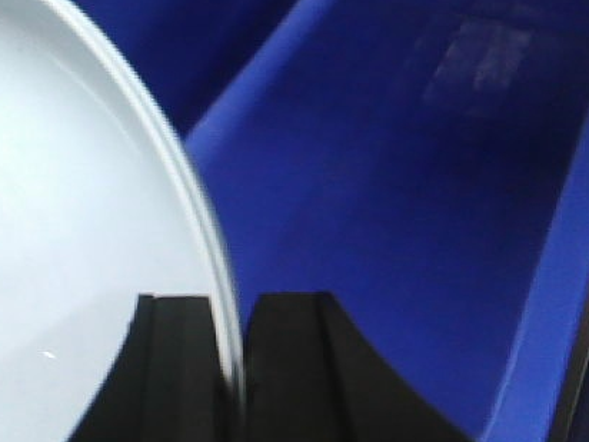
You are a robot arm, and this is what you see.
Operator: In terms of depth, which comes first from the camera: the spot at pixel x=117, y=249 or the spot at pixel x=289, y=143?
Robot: The spot at pixel x=117, y=249
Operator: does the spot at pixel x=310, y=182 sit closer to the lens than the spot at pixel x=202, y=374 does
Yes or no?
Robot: No
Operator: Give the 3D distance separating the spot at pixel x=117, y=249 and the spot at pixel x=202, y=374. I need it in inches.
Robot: 2.0 inches
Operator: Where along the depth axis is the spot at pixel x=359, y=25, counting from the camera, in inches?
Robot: 26.0 inches
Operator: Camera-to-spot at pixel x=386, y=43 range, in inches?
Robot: 25.2 inches
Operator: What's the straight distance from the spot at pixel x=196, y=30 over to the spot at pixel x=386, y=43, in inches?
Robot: 6.9 inches
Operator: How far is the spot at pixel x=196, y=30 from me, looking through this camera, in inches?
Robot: 22.8 inches
